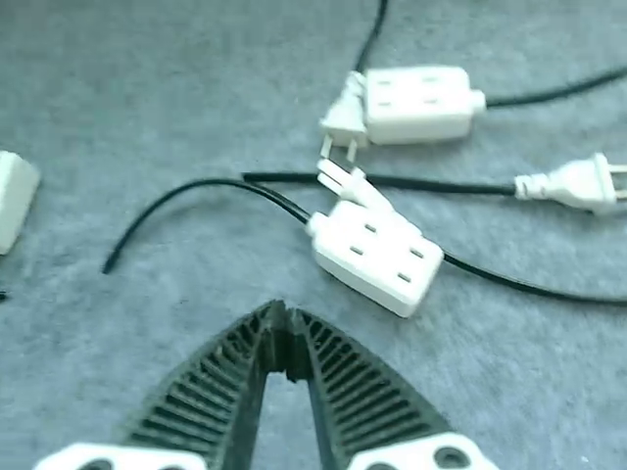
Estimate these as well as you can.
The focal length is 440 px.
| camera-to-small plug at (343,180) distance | 20.2 cm. |
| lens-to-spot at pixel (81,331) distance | 20.7 cm. |
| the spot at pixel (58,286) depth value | 21.6 cm. |
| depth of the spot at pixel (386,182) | 21.6 cm. |
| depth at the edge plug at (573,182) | 19.7 cm. |
